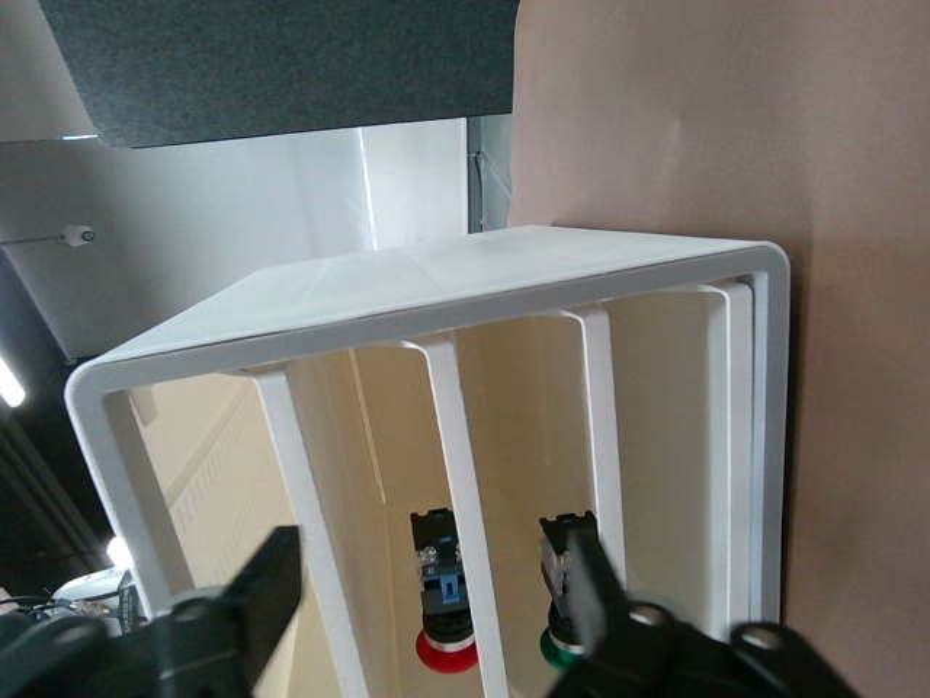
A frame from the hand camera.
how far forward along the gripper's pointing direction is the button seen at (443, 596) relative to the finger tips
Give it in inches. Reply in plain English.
Projected onto the approach axis, the distance from the fingertips to the button seen at (443, 596) comes to 4.2in.
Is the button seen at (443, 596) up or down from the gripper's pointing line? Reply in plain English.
In gripper coordinates, the vertical direction toward the button seen at (443, 596) is down.
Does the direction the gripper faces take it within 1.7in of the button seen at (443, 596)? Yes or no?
no
